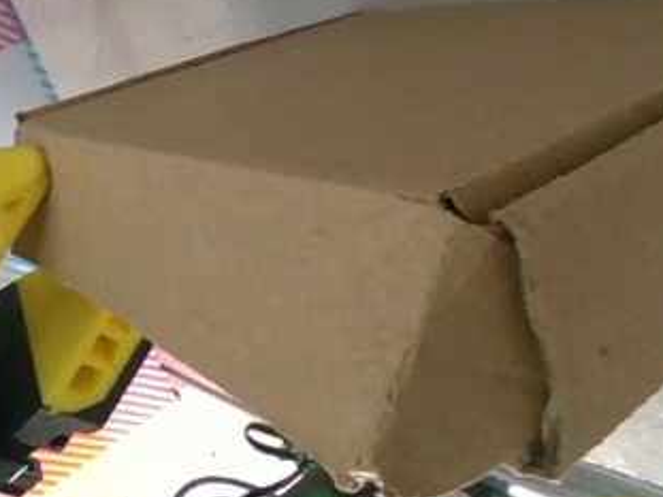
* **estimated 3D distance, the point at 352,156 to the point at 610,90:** 1.7 in.
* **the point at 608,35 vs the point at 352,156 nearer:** The point at 352,156.
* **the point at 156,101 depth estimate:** 8.9 in.
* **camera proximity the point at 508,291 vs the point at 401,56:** The point at 508,291.
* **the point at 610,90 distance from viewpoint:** 5.4 in.
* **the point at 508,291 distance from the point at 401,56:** 4.6 in.
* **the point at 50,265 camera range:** 9.0 in.
